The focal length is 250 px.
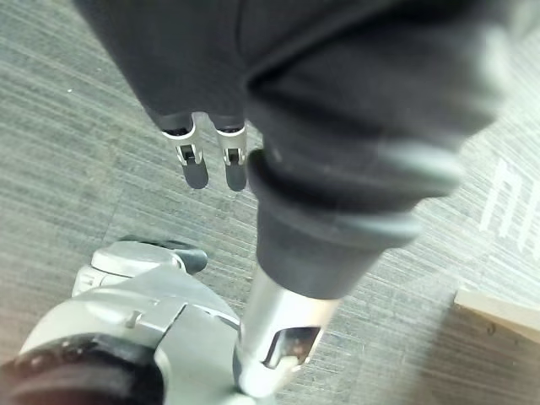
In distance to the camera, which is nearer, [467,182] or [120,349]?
[120,349]

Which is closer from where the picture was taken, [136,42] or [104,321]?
[136,42]

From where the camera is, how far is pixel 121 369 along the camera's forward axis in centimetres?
9.4

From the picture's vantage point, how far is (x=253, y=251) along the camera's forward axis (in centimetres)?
64.3

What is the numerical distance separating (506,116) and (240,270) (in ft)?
3.27

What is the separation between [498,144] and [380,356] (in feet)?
2.62

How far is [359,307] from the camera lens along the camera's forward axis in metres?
0.76

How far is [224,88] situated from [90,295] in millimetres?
128

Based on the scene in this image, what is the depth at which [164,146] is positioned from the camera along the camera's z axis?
55.2cm

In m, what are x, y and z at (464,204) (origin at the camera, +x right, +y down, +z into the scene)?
(0.613, -0.019, 0.848)

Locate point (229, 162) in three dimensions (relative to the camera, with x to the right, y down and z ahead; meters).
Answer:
(-0.039, -0.039, 0.207)

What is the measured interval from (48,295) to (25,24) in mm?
526

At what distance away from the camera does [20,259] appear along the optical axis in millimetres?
512

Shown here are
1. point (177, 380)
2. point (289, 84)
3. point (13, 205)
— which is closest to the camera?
point (289, 84)

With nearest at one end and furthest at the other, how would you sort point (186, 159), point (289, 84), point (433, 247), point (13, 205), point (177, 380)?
1. point (289, 84)
2. point (177, 380)
3. point (186, 159)
4. point (13, 205)
5. point (433, 247)

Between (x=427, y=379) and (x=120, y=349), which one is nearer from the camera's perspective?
(x=120, y=349)

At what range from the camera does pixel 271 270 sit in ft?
0.21

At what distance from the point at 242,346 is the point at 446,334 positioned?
1085 millimetres

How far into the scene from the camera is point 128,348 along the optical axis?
10.3cm

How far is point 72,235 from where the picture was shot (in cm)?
53.1

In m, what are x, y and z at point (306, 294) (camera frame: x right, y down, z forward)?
(0.007, 0.020, 0.062)

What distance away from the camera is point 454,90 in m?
0.05

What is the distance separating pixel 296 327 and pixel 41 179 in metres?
0.65
